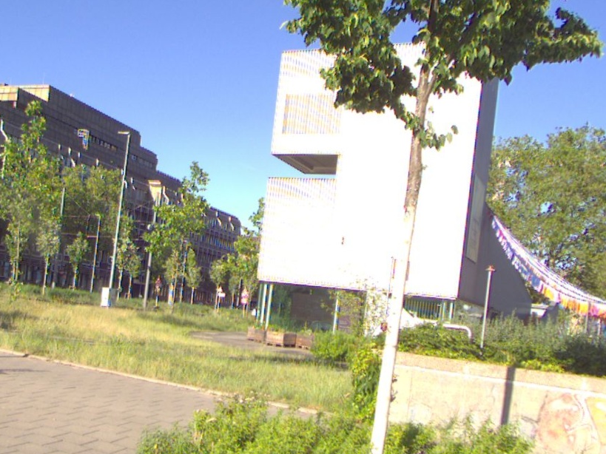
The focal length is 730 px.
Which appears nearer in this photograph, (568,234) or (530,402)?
(530,402)

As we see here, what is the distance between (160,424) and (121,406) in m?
0.97

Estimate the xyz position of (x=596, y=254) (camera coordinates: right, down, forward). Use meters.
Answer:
(26.74, 2.78, 73.17)

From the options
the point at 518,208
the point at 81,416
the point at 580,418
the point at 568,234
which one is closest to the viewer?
the point at 81,416

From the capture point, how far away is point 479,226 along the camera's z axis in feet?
117

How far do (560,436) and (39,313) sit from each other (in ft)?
62.6

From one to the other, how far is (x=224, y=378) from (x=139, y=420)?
4233 mm

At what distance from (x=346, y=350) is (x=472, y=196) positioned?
12.5 m

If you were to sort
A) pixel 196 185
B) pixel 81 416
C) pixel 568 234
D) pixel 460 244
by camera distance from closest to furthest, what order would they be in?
pixel 81 416, pixel 460 244, pixel 196 185, pixel 568 234

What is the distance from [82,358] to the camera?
11.1 meters

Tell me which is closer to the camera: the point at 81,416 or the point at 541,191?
the point at 81,416

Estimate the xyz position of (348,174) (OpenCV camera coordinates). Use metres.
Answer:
(1.94, -2.28, 35.20)

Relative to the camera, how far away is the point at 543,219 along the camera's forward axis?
7364 centimetres

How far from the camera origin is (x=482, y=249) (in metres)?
37.5

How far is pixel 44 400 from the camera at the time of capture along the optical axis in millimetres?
7532

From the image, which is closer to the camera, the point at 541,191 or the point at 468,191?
the point at 468,191

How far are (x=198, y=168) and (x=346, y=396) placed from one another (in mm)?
28342

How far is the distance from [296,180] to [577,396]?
28.2 metres

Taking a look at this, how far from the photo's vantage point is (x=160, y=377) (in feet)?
34.4

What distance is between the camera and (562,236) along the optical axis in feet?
227

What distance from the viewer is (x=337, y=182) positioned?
35240 millimetres

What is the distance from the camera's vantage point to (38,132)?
25912 millimetres

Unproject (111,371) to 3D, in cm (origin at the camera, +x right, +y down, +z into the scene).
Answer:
(-291, 211, 1067)
